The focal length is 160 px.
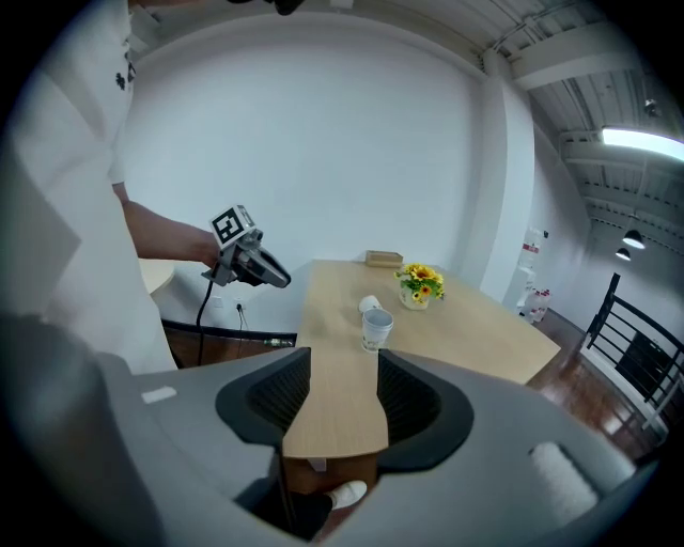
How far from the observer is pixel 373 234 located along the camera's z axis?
1102 mm

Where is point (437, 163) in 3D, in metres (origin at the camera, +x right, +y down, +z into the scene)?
(0.686, -0.786, 0.952)

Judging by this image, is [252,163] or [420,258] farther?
[420,258]

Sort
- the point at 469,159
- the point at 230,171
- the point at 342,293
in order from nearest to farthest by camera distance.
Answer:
1. the point at 342,293
2. the point at 230,171
3. the point at 469,159

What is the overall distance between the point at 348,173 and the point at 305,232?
474 mm

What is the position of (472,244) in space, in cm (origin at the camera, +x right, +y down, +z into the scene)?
(112.7, -24.0, 117.9)

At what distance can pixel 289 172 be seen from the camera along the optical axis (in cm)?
88.2

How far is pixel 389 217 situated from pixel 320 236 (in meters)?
0.499

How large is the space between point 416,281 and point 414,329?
164mm

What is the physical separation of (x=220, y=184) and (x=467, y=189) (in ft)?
5.990

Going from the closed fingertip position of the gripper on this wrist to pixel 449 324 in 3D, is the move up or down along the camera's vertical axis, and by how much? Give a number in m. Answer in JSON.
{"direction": "down", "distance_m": 0.141}

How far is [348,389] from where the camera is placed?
293 mm

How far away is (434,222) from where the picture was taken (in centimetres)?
112.3

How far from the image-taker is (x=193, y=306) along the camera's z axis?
1.093 m

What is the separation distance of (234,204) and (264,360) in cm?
30.0

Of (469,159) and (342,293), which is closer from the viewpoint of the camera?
(342,293)

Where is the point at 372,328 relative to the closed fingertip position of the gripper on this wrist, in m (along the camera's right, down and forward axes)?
(0.074, 0.079, 0.251)

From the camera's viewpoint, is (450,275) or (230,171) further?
(450,275)

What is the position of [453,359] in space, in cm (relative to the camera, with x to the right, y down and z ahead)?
(30.7, 24.5, 36.6)

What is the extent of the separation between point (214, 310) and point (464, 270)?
222.5 centimetres

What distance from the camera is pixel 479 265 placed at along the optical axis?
44.23 inches

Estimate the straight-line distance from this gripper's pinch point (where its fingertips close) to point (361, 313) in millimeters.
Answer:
426

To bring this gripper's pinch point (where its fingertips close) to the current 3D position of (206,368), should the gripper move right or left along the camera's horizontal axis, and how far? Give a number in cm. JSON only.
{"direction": "left", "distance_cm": 5.9}

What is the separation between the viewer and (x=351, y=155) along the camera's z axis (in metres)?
0.889

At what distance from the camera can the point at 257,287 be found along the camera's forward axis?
3.658 ft

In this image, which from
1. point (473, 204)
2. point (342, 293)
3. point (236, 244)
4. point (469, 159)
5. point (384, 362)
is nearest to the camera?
point (384, 362)

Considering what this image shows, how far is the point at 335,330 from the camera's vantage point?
0.462 m
